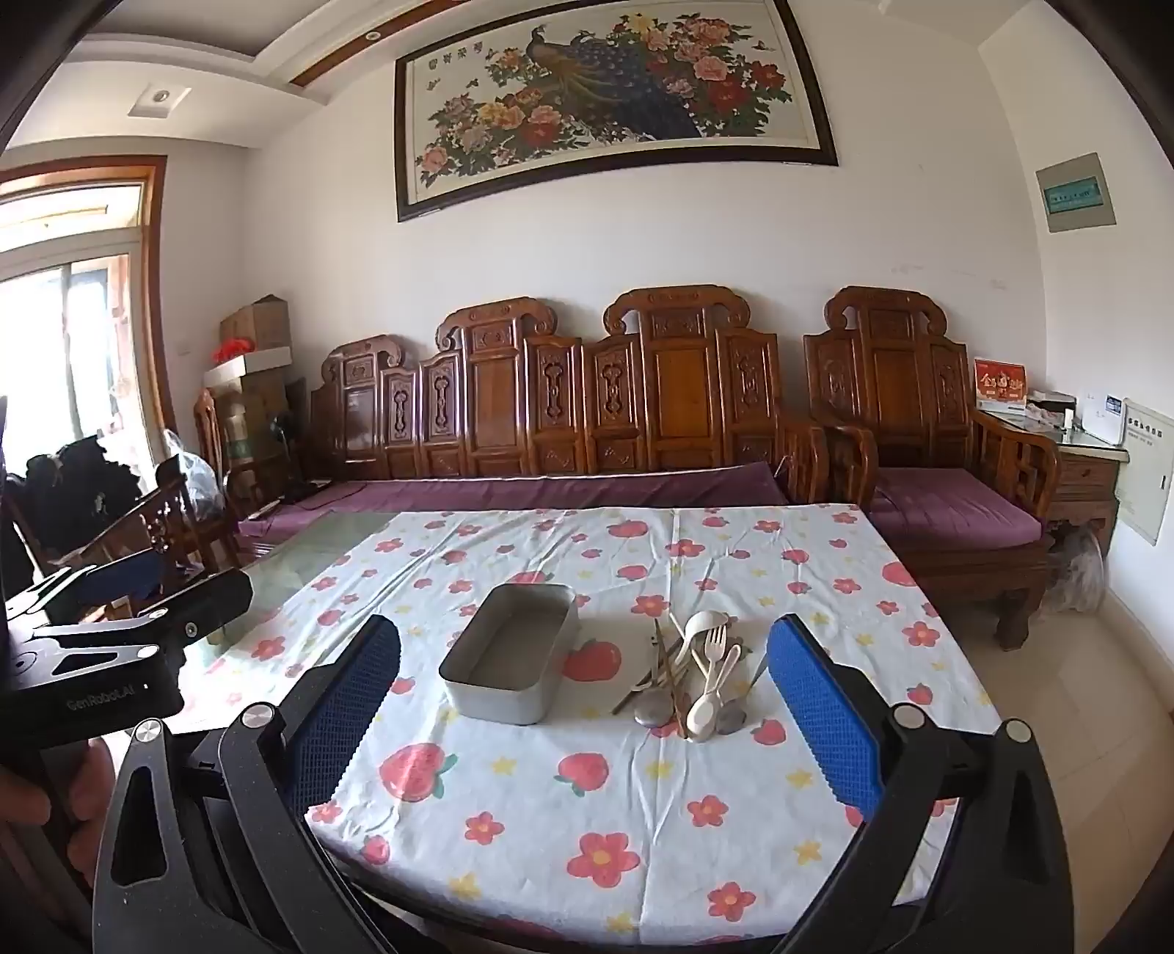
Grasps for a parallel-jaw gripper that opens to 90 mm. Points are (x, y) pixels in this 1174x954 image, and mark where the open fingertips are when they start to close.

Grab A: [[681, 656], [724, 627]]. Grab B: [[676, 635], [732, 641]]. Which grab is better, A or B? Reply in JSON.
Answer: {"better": "B", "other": "slips"}

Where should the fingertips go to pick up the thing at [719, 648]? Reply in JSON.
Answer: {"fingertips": [[672, 641], [735, 641]]}

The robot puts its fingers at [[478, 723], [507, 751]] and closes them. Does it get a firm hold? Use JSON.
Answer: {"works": false, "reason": "misses"}

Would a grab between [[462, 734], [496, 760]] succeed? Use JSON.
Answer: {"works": false, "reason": "misses"}

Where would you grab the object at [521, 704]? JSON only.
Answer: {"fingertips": [[537, 668], [571, 686]]}

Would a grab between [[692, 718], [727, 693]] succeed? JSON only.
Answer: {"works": false, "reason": "finger_hits_object"}

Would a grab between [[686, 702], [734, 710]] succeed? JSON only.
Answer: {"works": true}

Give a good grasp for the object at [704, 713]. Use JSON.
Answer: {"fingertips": [[685, 707], [729, 715]]}

